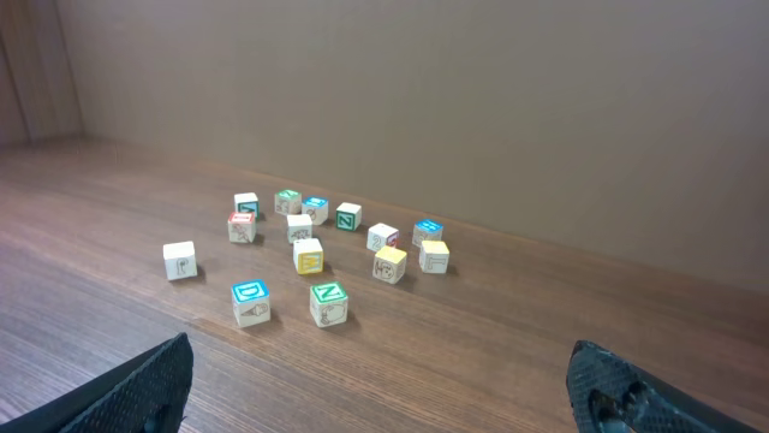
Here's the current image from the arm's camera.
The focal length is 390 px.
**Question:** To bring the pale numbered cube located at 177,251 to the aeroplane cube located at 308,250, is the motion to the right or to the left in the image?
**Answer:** right

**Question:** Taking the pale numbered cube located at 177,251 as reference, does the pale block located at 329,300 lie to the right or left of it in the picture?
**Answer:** right

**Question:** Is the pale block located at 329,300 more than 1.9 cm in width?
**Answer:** yes

